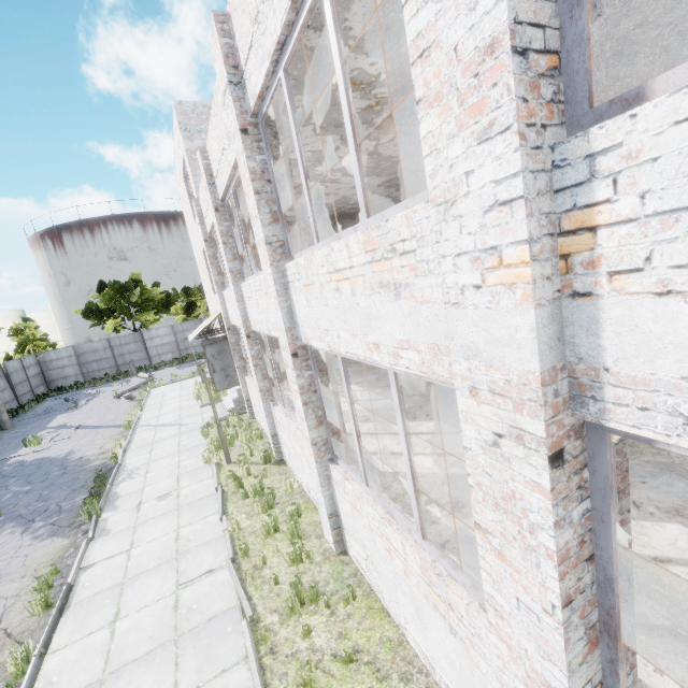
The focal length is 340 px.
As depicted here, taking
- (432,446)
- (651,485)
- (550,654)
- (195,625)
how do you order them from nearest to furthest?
1. (550,654)
2. (651,485)
3. (195,625)
4. (432,446)

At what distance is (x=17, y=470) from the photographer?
14.0 meters

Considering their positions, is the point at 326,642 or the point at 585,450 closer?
the point at 585,450

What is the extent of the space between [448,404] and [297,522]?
4792 mm

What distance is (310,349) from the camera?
5.81 m

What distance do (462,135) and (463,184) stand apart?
22cm

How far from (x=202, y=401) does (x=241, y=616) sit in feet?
47.5

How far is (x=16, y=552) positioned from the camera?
28.0 ft

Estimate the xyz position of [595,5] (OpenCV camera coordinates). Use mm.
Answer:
(1149, -1548, 1575)

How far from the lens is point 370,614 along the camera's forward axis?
5.24 meters

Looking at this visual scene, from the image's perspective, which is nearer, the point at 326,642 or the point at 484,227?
the point at 484,227

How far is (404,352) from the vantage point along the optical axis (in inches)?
118

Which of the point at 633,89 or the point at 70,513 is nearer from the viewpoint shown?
the point at 633,89

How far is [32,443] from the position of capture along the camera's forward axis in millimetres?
16719

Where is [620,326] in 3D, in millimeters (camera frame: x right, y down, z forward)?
(1178, -75, 1464)

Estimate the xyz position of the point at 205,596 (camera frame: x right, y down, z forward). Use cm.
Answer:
(-247, 451, 615)

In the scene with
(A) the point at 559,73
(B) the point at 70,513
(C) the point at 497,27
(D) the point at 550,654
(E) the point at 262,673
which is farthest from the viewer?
(B) the point at 70,513

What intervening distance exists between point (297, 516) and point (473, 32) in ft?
25.3

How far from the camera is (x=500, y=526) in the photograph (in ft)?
7.11

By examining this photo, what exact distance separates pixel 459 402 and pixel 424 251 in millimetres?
1081

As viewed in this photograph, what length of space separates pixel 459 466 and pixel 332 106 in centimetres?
684

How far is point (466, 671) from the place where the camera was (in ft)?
11.4

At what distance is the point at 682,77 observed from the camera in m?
1.20
